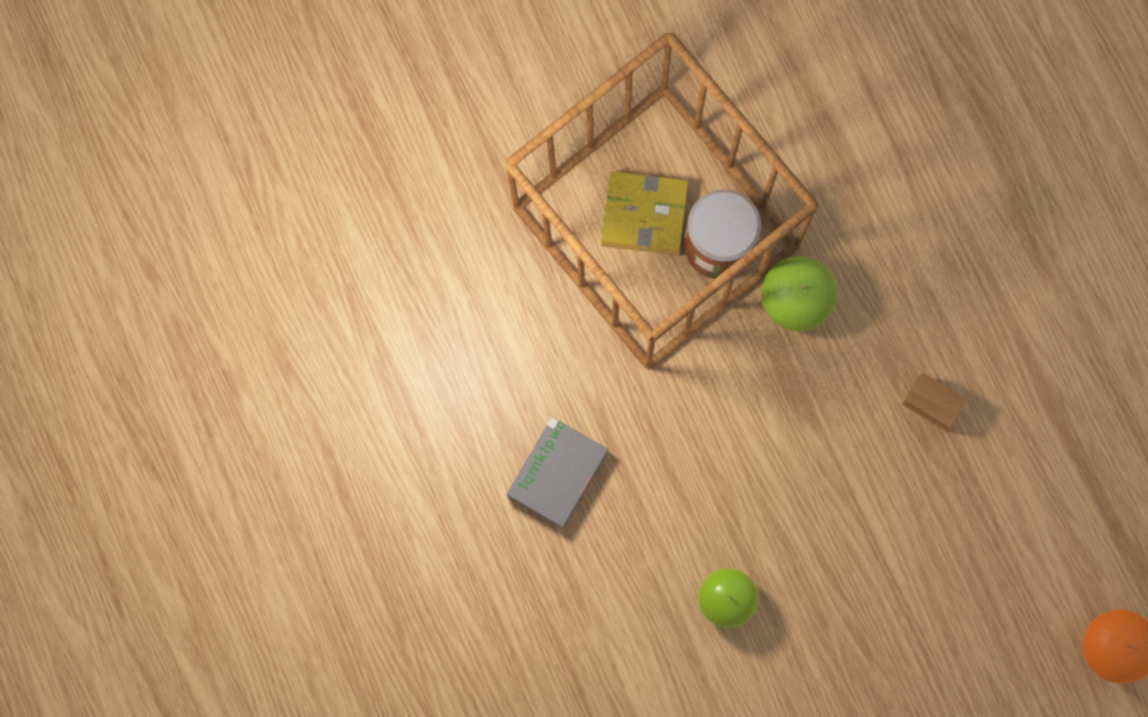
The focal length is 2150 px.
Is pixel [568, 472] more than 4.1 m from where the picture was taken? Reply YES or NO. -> NO
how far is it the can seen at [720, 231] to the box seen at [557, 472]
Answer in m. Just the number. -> 0.30
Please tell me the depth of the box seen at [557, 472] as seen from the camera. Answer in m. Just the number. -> 2.21
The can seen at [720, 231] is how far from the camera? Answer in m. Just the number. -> 2.16
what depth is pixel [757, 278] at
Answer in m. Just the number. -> 2.25
